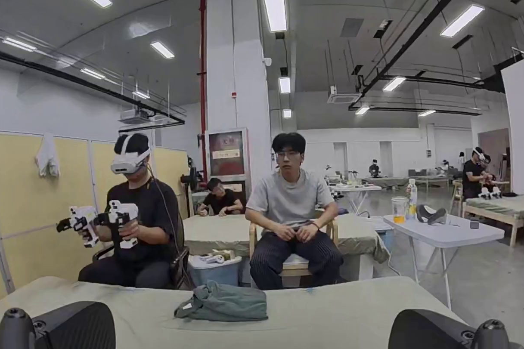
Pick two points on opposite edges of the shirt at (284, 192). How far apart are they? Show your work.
Actual size ≈ 41.5 cm
Edge pixels: (258, 181), (316, 206)
Apparent size = √((316 − 258)² + (206 − 181)²) = 63 px
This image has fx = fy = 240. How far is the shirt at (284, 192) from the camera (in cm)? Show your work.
Distance = focal length × actual size / apparent size = 240 × 41.5 / 63 = 158.1 cm
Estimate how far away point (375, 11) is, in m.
4.991
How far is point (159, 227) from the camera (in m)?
1.265
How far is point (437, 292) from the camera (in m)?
1.612
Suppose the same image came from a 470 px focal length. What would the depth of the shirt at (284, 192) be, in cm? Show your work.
Distance = focal length × actual size / apparent size = 470 × 41.5 / 63 = 309.6 cm
